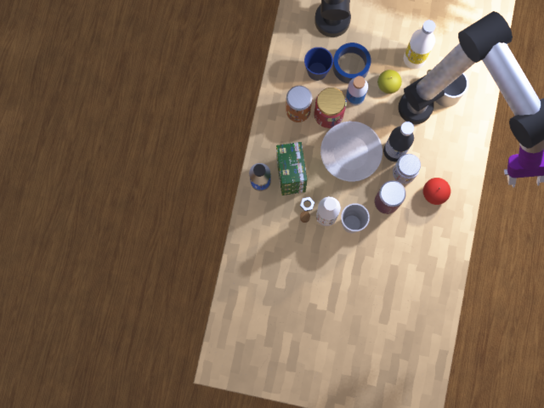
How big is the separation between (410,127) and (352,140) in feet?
0.847

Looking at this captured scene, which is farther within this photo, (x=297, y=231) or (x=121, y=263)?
(x=121, y=263)

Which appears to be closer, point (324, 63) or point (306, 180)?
point (306, 180)

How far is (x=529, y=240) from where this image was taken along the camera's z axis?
304.4 cm

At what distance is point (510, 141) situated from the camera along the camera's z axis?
3.108 meters

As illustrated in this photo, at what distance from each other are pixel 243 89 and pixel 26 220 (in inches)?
36.35

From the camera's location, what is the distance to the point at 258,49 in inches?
125.16

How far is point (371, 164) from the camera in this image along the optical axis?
2228 mm

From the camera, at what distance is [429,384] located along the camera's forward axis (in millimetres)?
2142

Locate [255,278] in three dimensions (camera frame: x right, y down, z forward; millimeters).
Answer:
(-43, 192, 2193)

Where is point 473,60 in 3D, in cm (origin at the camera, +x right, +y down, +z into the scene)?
(38.8, -27.6, 163.4)

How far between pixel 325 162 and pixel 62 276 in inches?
49.67

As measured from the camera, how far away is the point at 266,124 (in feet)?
7.429

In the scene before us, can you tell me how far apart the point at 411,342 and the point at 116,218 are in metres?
1.331

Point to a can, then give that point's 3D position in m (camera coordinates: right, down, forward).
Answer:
[390, 197], at (0.294, -0.016, 2.102)

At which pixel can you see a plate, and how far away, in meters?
(351,151), 2.245 meters

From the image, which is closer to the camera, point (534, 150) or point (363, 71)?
point (534, 150)

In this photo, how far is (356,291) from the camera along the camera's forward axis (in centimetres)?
218.5

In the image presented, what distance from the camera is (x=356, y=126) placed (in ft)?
7.356
